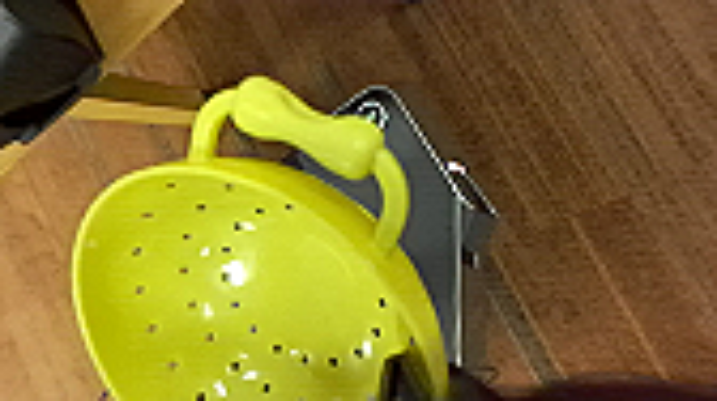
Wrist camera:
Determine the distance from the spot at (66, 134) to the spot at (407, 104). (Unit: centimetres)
About 142.9 cm, straight-line.
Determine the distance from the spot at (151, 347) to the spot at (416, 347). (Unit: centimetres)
About 11.4 cm, straight-line.
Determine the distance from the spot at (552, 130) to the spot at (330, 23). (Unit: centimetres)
About 59.1 cm, straight-line.
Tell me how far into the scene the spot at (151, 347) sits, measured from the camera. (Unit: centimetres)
The camera is 15.9 cm from the spot at (151, 347).
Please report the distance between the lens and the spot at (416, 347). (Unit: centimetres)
Its depth is about 11.1 cm.
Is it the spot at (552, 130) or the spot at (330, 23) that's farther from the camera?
I think the spot at (330, 23).
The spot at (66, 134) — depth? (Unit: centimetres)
145.9 cm.
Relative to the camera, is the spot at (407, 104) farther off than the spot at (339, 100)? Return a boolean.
False
